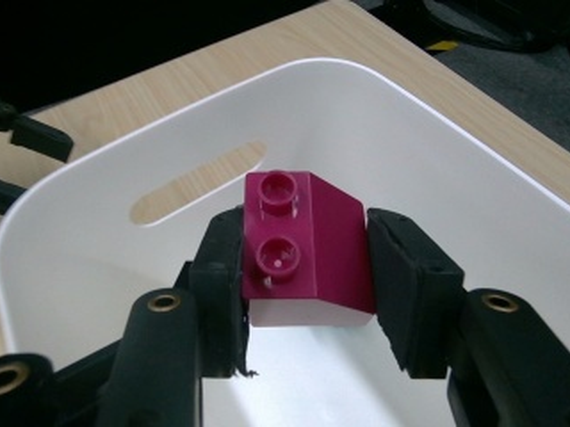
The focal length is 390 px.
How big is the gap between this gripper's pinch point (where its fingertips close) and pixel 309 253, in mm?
31

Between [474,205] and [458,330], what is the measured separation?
0.12 metres

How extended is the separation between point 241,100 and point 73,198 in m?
0.09

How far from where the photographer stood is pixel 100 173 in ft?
0.55

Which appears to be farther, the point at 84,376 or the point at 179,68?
the point at 179,68

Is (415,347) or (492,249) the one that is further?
(492,249)

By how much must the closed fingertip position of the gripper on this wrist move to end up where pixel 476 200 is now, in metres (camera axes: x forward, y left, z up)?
(0.062, -0.080, 0.012)

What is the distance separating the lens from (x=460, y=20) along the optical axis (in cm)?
150.4

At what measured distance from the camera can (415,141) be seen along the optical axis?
0.18 m

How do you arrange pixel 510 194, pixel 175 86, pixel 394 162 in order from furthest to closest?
pixel 175 86
pixel 394 162
pixel 510 194

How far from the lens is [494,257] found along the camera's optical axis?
0.18 m

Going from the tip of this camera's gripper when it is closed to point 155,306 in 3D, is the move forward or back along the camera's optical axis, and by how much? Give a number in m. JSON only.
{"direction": "back", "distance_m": 0.046}

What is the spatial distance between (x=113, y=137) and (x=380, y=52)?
0.992ft

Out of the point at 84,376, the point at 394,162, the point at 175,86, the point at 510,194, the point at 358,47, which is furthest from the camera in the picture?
the point at 358,47

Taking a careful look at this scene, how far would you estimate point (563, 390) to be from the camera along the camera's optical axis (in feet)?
0.17

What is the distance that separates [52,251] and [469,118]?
369 mm

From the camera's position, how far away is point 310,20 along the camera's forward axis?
474 millimetres

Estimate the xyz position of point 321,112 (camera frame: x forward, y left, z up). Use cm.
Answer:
(21.6, -2.0, 5.6)

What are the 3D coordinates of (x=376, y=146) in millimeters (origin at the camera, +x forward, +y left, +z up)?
(209, -49, 36)

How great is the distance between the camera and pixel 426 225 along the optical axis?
8.29 inches

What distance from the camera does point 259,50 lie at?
44.3 centimetres

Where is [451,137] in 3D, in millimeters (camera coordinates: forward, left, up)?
(168, -71, 33)

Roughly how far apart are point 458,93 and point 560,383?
40.0cm

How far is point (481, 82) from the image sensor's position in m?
1.34

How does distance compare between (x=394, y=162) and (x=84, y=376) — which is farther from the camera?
(x=394, y=162)

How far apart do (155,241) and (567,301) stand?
19.8 cm

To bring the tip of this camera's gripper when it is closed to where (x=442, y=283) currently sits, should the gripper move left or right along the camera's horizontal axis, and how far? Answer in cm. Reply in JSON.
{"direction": "right", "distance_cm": 2.4}
